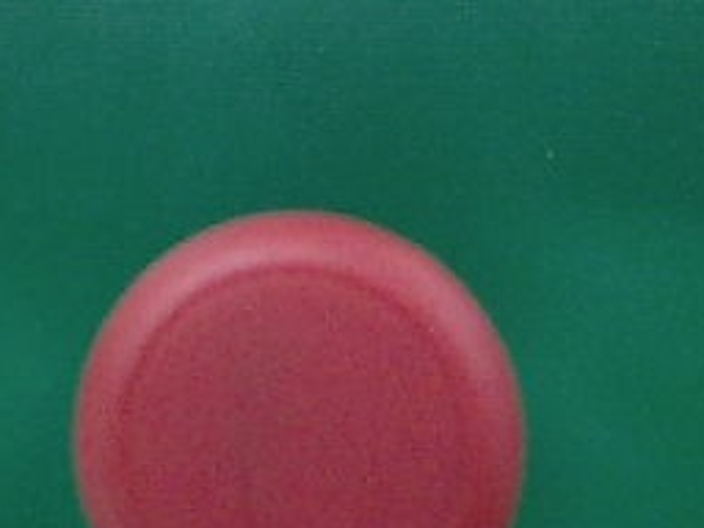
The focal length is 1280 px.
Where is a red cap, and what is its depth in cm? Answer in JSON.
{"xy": [299, 407], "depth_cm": 14.3}
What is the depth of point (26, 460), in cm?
18.3
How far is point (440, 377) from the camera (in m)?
0.143
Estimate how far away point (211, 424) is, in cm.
14.4
